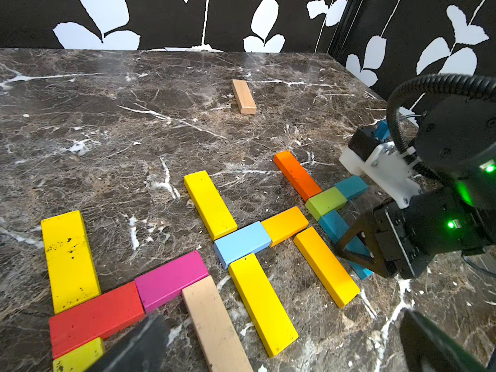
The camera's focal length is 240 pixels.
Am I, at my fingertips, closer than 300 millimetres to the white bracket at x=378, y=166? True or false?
True.
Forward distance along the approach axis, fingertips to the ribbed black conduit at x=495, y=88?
67 millimetres.
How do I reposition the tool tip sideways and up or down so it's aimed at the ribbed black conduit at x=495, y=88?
Right by 109 millimetres and up by 74 millimetres.
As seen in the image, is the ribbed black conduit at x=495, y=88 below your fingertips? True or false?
False.
